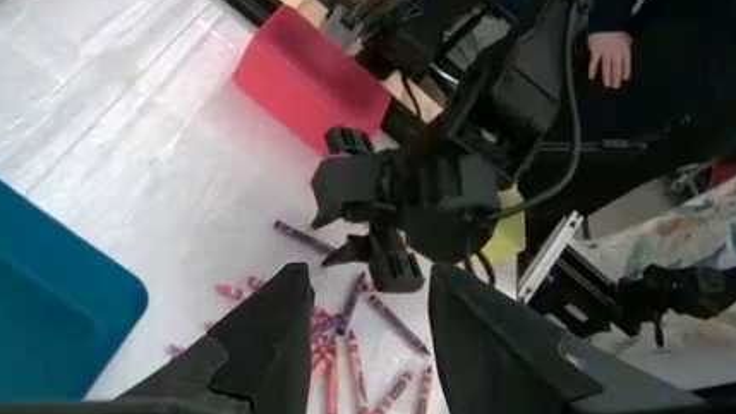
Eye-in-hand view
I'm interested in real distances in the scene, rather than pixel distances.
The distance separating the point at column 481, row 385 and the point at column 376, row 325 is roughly 22.8 in.
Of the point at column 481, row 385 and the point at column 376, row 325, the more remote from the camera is the point at column 376, row 325.
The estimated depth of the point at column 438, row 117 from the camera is 19.5 in.
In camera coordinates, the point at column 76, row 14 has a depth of 22.6 in.
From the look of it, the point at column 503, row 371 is 2.9 in from the camera.
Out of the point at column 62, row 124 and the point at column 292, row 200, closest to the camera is the point at column 62, row 124.
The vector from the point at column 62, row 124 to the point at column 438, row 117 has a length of 13.6 in.
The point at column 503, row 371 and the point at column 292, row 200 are 23.8 in apart.
